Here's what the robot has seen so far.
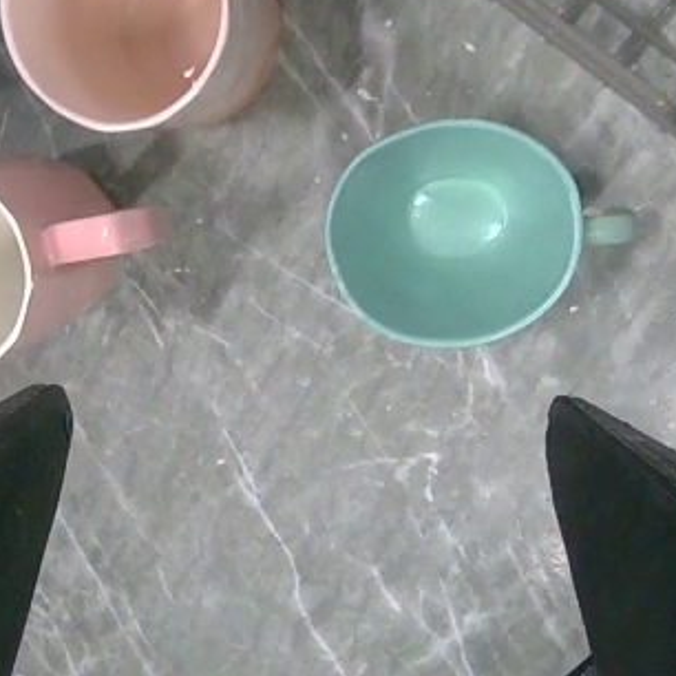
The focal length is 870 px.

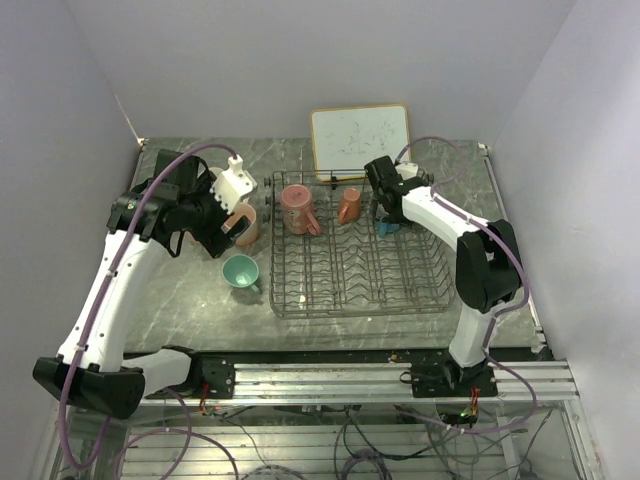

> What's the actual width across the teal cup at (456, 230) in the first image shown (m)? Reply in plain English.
Around 0.093 meters across.
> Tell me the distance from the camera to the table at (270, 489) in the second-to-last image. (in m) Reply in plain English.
About 0.426 meters.
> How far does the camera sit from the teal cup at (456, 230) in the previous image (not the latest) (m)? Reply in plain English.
Estimated at 0.381 meters.
